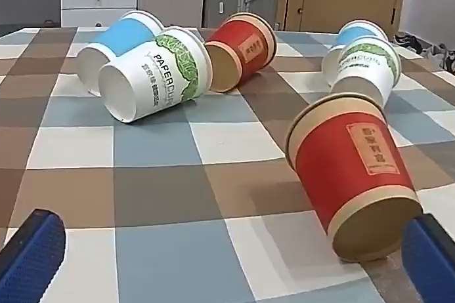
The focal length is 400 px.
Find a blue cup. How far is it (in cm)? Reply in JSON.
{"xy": [138, 27], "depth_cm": 40.4}
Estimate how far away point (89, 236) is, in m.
0.211
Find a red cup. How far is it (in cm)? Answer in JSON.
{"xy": [342, 151], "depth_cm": 21.6}
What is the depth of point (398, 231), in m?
0.200
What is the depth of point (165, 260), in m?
0.202
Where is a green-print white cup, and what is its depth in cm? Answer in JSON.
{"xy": [167, 71], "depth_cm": 33.9}
